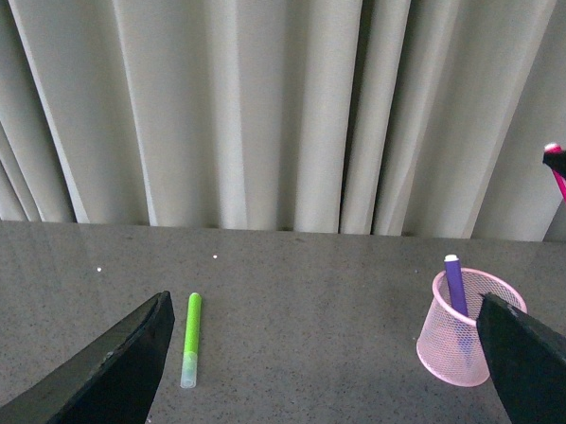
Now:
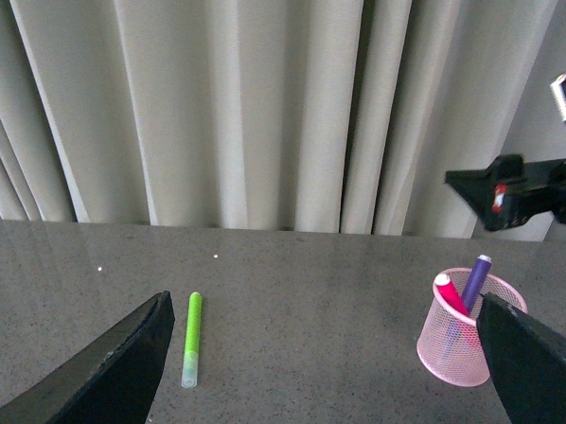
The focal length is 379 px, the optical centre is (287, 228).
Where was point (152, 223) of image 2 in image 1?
[152, 224]
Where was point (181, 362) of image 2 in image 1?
[180, 362]
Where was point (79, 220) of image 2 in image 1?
[79, 221]
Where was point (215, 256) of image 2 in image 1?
[214, 256]
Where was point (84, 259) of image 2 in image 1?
[84, 260]
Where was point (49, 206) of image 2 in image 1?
[49, 207]
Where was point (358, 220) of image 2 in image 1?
[357, 221]
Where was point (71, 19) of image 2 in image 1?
[70, 20]
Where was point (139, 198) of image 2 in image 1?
[139, 198]
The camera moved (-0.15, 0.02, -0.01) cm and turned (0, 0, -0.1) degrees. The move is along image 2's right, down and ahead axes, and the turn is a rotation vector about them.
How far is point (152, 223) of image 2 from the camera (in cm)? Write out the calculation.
Same point in image 1: (152, 224)
Lens distortion: small
Corrected for the turn = (152, 224) rotated by (0, 0, 0.1) degrees = (152, 224)
Shift in y = 224 - 223 = 1 px, too small to triangulate
Depth by eye ≈ 66.2 cm
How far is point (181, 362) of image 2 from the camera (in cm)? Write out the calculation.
Same point in image 1: (180, 362)
Lens distortion: small
Corrected for the turn = (180, 362) rotated by (0, 0, 0.1) degrees = (180, 362)
Shift in x = 180 - 181 = -1 px, too small to triangulate
Depth by eye ≈ 41.6 cm
